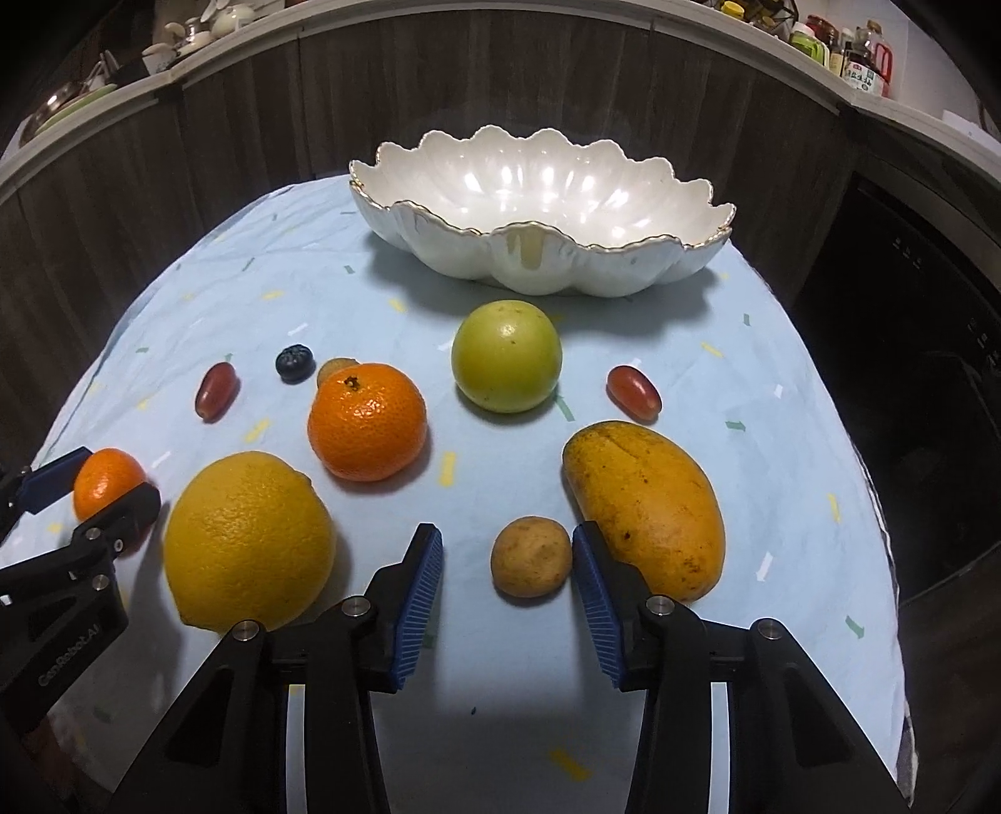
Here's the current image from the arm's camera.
If the green apple tows the lemon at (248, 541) behind it, which way is the pair heading in the image, right or left?
right

Is it false or true that the green apple lies on the side of the lemon opposite the left?
true

Suppose the image is mirrored top-to-bottom; is the lemon then positioned lower in it than the green apple?
no

To bring the camera into contact with one of the lemon or the green apple, which needs more travel?
the green apple

